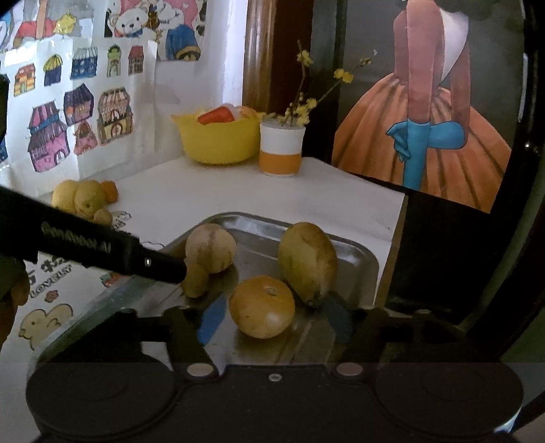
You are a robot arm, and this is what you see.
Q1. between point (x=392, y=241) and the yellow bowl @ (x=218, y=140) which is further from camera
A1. yellow bowl @ (x=218, y=140)

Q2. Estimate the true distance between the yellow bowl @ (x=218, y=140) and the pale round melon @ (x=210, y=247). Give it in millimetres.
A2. 292

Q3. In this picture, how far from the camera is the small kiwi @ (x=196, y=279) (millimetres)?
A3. 208

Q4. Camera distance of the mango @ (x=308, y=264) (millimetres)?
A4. 199

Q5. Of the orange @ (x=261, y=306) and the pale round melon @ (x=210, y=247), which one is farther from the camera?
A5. pale round melon

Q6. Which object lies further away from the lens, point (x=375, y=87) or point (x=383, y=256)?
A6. point (x=375, y=87)

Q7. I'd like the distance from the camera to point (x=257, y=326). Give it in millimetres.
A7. 163

